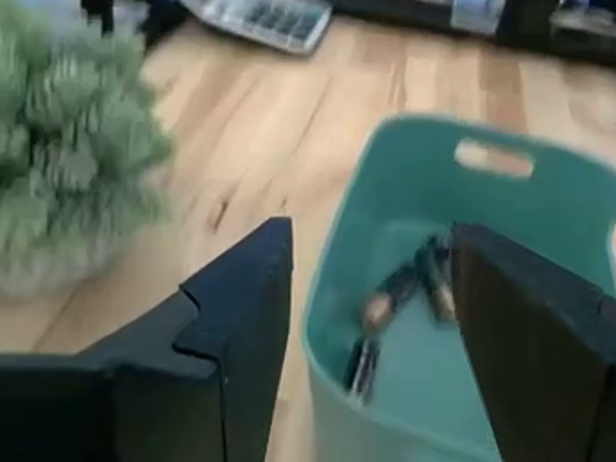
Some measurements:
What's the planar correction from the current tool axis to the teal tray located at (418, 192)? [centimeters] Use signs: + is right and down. +5.0, +9.8
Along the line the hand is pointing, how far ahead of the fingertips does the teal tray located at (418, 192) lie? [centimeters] 24.2
